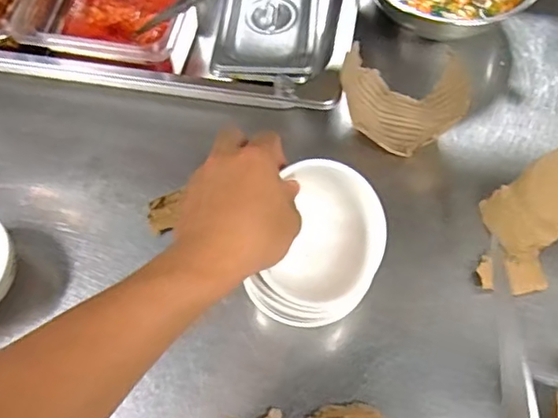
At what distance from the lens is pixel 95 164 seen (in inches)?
23.86

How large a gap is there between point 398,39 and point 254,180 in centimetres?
40.6

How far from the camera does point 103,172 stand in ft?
1.975

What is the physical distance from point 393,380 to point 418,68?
1.301 feet

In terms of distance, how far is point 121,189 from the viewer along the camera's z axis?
1.954ft

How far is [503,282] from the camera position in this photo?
524 mm

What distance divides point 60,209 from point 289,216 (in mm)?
296

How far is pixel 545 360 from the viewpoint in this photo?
494 millimetres

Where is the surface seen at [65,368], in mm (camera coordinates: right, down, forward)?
(-109, 82, 293)

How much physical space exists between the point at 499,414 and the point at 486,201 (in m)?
0.201

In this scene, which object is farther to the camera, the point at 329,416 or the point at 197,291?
the point at 329,416

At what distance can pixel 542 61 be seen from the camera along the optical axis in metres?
0.636

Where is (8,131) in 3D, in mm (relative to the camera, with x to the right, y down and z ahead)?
(-302, -87, 635)

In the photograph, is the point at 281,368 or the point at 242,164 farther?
the point at 281,368

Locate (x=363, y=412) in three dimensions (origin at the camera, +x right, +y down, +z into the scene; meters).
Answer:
(0.073, 0.174, 0.480)

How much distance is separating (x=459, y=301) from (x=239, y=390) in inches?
8.57

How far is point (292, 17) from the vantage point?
0.616 meters

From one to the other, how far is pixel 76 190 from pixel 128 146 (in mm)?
73

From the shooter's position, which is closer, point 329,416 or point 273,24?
point 329,416

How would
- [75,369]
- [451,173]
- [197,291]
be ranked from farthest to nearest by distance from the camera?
[451,173]
[197,291]
[75,369]

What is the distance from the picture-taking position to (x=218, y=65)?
22.69 inches

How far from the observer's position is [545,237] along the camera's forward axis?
0.507m

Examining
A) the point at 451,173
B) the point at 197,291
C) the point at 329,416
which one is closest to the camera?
the point at 197,291
